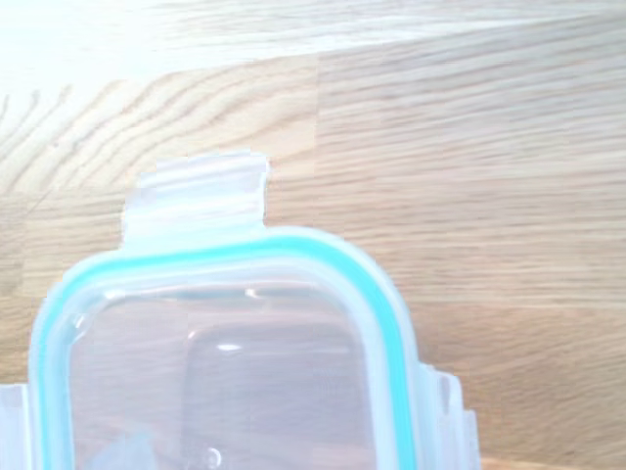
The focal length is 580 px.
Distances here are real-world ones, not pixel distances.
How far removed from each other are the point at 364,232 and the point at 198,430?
0.335 feet

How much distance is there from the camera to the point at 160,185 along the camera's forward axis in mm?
262

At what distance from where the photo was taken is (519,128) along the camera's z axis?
0.696ft

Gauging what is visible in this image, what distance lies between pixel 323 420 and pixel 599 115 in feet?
0.481

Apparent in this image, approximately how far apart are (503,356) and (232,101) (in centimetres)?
15.1

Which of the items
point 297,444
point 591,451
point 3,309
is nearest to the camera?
point 591,451

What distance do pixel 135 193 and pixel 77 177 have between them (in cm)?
3.4

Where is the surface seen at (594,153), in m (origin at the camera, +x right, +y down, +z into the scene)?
(0.093, -0.029, 0.203)

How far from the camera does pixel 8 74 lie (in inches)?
11.84

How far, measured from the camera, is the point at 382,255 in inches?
8.82

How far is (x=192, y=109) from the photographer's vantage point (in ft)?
0.856

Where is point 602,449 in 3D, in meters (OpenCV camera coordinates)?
(0.091, 0.068, 0.192)

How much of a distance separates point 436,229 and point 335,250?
40 mm

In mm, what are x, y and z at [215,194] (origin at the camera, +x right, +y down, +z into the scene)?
(-46, -19, 252)

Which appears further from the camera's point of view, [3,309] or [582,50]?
[3,309]

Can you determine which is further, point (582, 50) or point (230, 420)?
point (230, 420)

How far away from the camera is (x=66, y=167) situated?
282 millimetres

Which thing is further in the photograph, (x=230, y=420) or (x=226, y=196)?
(x=226, y=196)

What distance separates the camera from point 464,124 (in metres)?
0.219

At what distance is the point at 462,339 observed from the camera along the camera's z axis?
0.691 ft

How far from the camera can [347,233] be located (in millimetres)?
230

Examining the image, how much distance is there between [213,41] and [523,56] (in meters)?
0.131

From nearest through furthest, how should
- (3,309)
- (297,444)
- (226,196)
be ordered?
1. (297,444)
2. (226,196)
3. (3,309)
